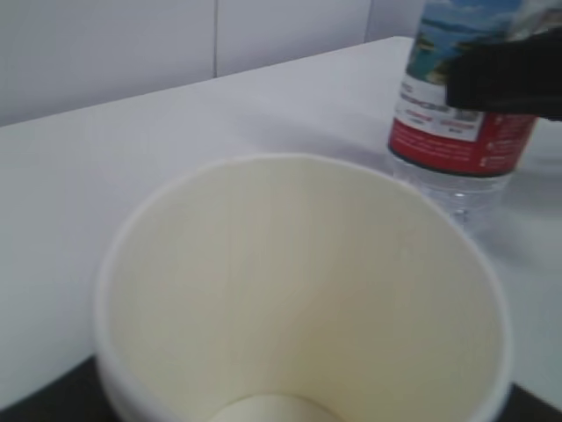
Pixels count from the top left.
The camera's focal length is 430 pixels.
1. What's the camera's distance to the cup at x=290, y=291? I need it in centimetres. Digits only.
11.8
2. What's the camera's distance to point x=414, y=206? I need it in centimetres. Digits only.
9.4
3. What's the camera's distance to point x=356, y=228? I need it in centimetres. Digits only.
10.5
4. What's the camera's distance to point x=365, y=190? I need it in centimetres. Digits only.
10.1
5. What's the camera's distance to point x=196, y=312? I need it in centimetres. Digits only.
10.3
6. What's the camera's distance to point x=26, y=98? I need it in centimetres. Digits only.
31.3
